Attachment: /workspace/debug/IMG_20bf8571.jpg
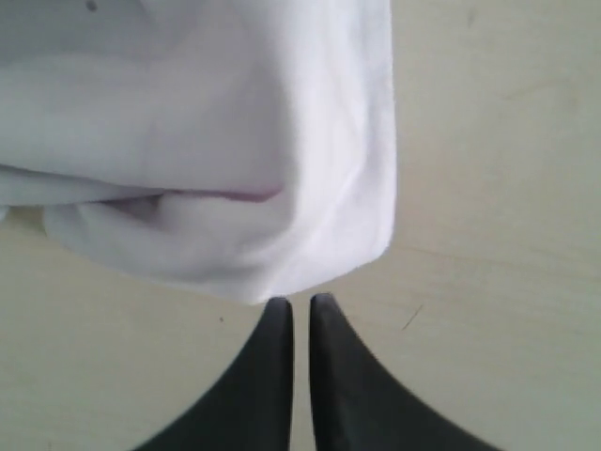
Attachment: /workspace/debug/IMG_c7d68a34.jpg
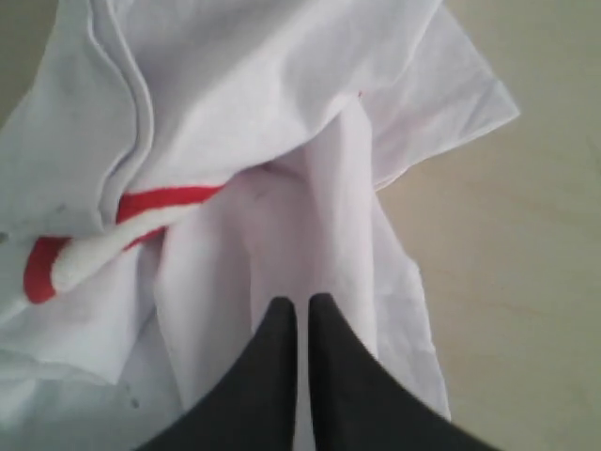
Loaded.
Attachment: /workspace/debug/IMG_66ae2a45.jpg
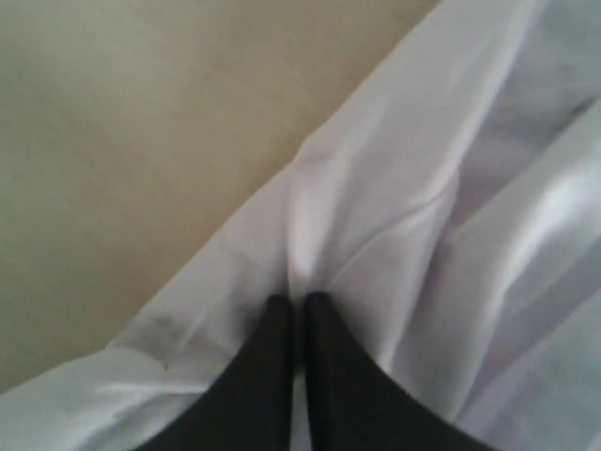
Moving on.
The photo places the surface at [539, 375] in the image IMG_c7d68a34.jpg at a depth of 21 centimeters.
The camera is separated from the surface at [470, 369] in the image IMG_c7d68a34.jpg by 22 centimeters.
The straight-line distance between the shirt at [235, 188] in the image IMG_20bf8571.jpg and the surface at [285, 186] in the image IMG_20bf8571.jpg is 2 centimeters.
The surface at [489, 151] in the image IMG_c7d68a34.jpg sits 23 centimeters from the camera.
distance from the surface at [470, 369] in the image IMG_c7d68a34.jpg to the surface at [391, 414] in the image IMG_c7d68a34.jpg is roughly 17 centimeters
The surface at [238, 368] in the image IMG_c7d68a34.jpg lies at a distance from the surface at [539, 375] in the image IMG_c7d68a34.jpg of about 18 centimeters.
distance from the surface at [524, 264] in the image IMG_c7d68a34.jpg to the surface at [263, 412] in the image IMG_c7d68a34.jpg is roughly 19 centimeters
